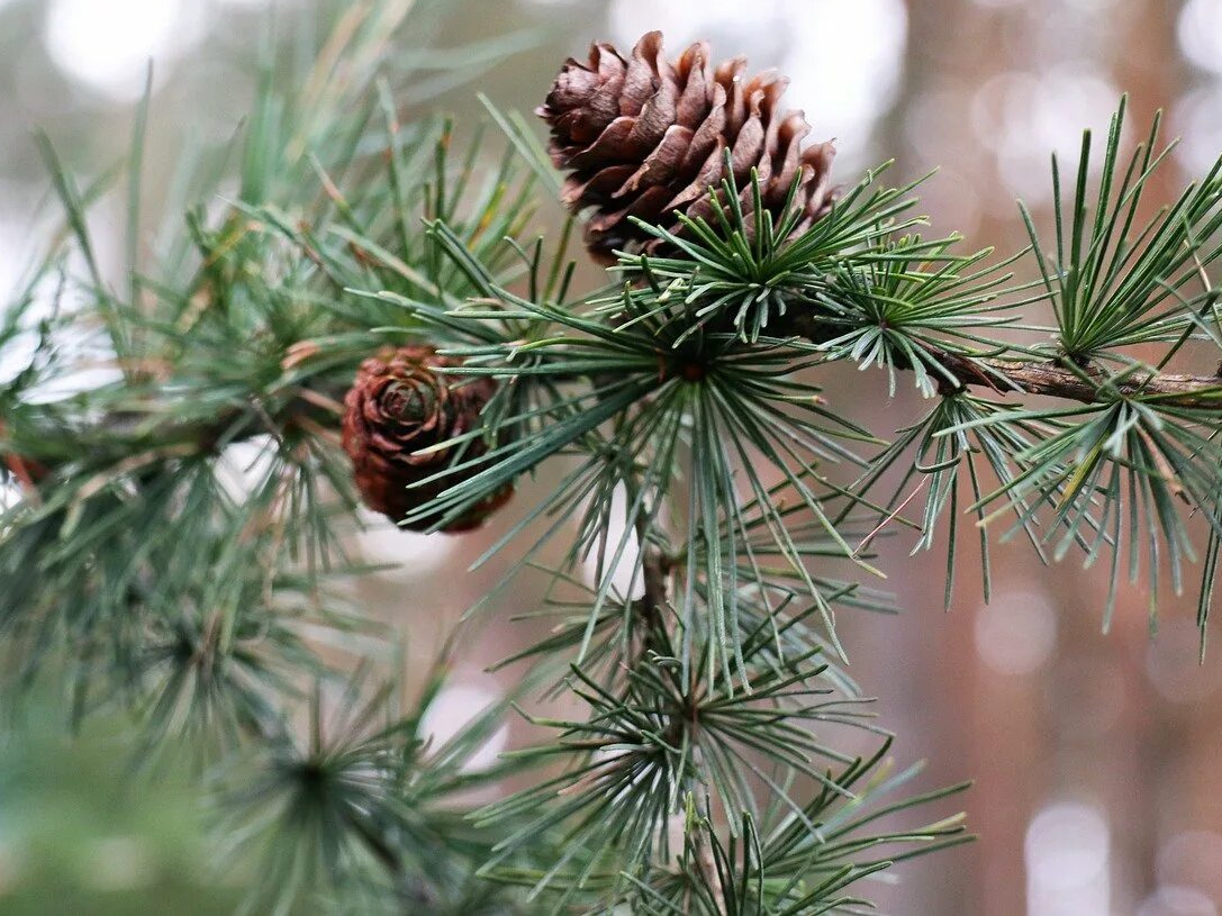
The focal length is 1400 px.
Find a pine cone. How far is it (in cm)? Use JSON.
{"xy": [675, 141], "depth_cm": 13.8}
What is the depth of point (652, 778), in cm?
14.4
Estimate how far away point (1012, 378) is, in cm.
13.0
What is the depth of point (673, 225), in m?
0.139
